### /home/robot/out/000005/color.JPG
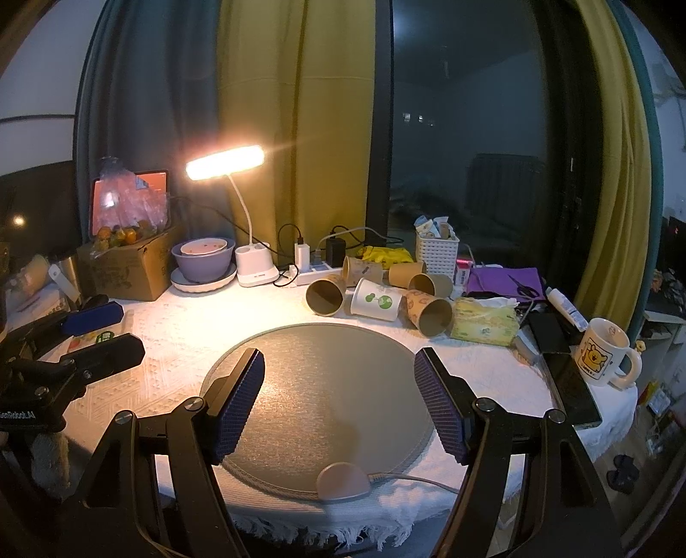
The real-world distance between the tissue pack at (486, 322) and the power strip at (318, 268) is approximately 40.6 cm.
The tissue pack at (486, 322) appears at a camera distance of 38.6 cm.
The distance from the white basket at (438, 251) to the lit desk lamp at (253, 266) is 44.7 cm.
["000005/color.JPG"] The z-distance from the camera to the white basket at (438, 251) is 59.3 cm.
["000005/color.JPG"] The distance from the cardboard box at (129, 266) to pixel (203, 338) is 26.1 cm.
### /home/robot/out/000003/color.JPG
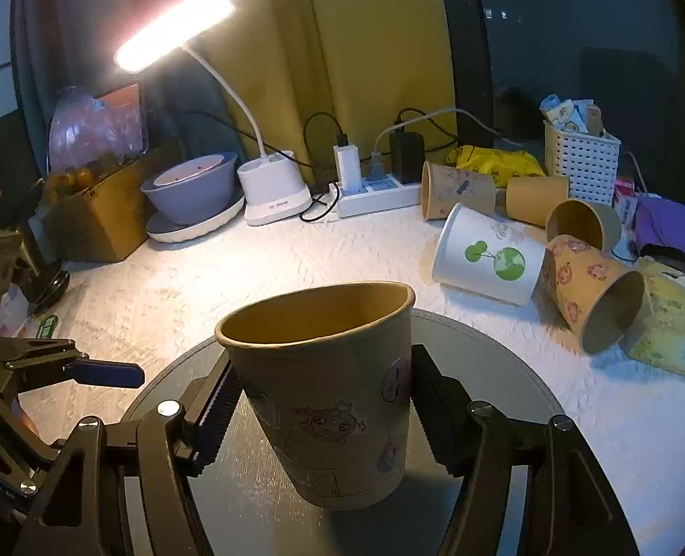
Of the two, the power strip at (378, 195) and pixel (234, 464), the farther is the power strip at (378, 195).
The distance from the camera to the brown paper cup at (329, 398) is 7.8 cm.
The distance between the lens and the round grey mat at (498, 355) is 18.1 cm.
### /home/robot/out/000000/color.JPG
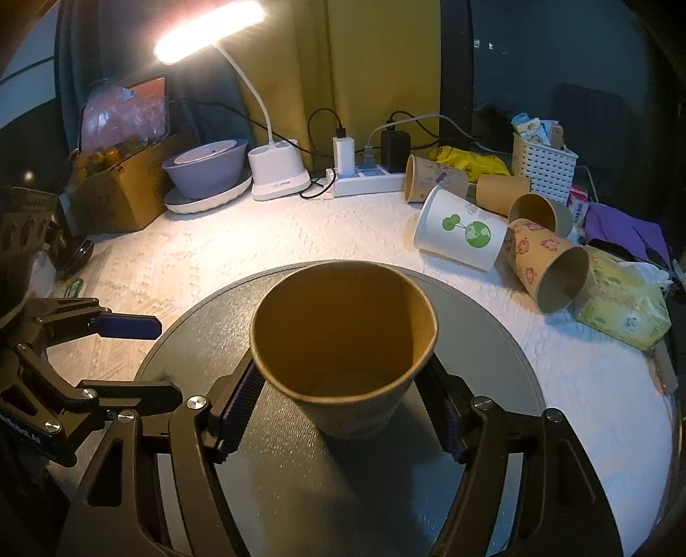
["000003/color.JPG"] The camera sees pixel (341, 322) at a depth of 13.6 cm.
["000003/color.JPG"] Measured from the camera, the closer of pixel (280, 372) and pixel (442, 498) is pixel (280, 372).
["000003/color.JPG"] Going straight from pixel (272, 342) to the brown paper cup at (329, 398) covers 5.4 cm.
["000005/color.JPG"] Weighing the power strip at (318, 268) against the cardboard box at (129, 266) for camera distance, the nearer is the cardboard box.
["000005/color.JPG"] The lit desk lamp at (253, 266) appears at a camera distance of 62.6 cm.
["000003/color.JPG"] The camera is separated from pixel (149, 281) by 32.1 cm.
